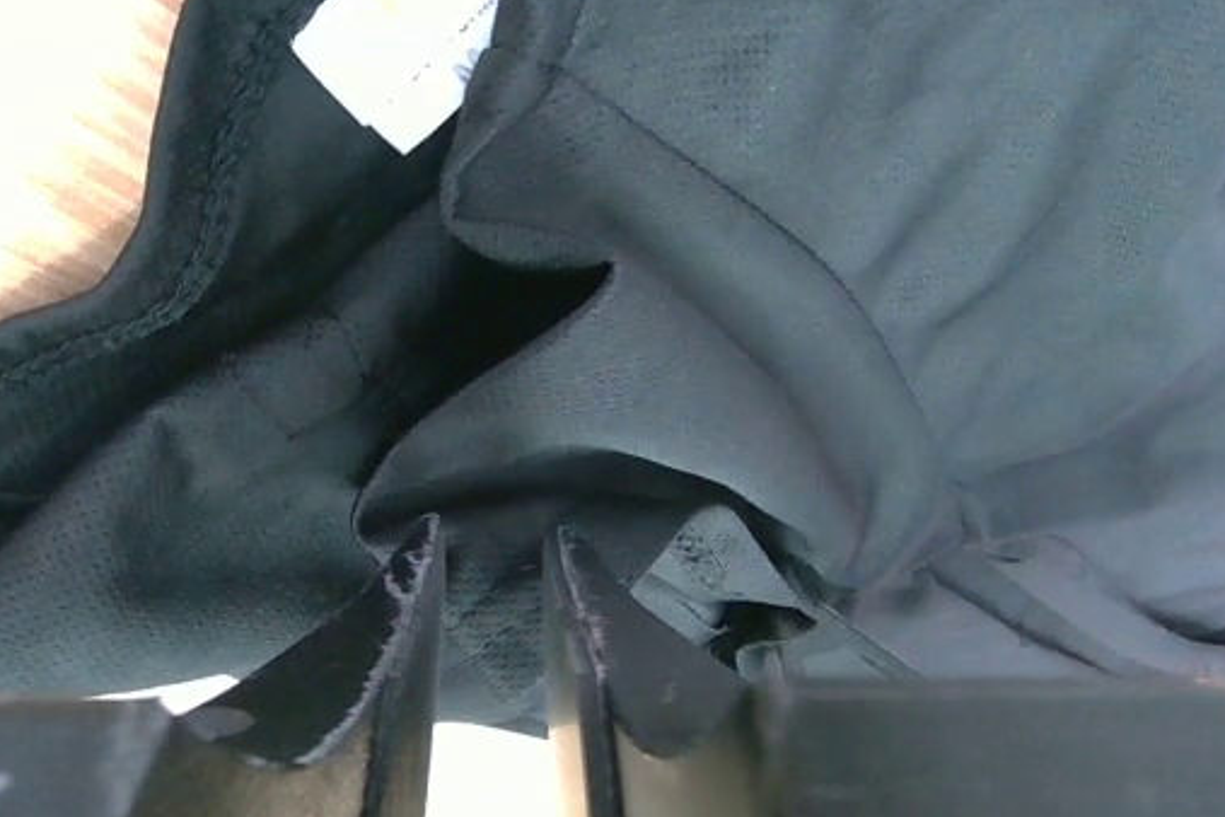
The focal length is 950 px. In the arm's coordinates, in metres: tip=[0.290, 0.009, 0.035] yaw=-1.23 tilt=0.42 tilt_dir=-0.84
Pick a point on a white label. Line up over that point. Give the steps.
White label: at (397, 39)
Where the gripper would land: (479, 502)
Error right in the image: about -0.005 m
Error up in the image: about 0.071 m
Image right, in the arm's axes = (cos(yaw), sin(yaw)) = (cos(-1.23), sin(-1.23)) = (0.334, -0.942)
Image up, in the arm's axes = (-sin(yaw), cos(yaw)) = (0.942, 0.334)
Move = error right * image right + error up * image up = -0.005 * (0.334, -0.942) + 0.071 * (0.942, 0.334) = (0.065, 0.028) m
New position = tip + move = (0.290, 0.009) + (0.065, 0.028) = (0.355, 0.037) m
Distance to move = sqrt(0.065^2 + 0.028^2) = 0.071 m
Lined up to begin with (within 0.02 m)? 0.071 >= 0.02, so no
